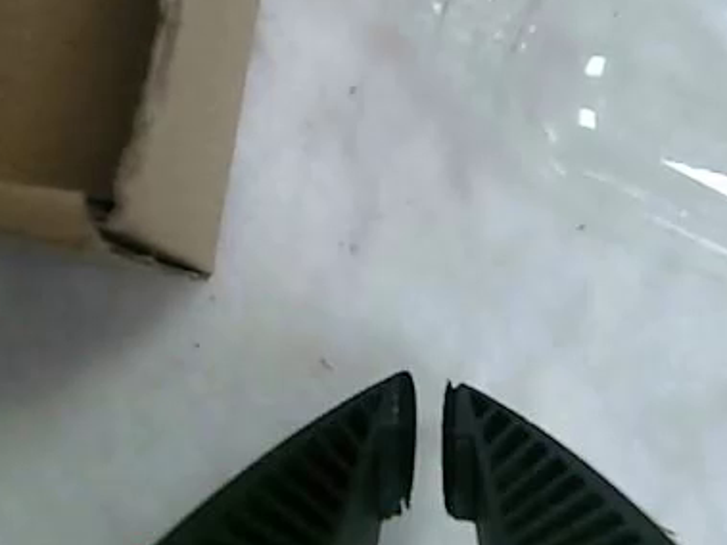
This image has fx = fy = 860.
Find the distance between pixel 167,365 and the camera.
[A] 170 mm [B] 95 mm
A
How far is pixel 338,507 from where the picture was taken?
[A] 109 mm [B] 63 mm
A
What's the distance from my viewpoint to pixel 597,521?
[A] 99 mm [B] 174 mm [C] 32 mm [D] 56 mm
A
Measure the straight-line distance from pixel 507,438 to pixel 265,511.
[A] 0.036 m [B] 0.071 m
A
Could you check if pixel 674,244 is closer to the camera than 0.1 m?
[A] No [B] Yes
A
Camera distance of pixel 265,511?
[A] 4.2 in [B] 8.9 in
A
